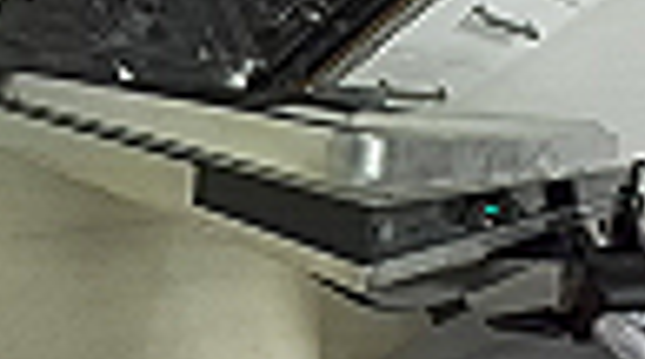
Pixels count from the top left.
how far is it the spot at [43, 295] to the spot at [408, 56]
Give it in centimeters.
approx. 79.6 centimeters

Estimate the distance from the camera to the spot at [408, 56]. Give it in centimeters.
approx. 121.2 centimeters

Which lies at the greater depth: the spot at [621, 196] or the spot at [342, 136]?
the spot at [621, 196]

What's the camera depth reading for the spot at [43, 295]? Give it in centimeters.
approx. 92.7 centimeters

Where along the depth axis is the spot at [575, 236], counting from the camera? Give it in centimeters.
approx. 59.5 centimeters

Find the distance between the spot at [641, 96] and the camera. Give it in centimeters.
approx. 129.3 centimeters

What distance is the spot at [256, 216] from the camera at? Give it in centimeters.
approx. 42.9 centimeters

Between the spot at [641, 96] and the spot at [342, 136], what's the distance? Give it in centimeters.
approx. 112.1 centimeters

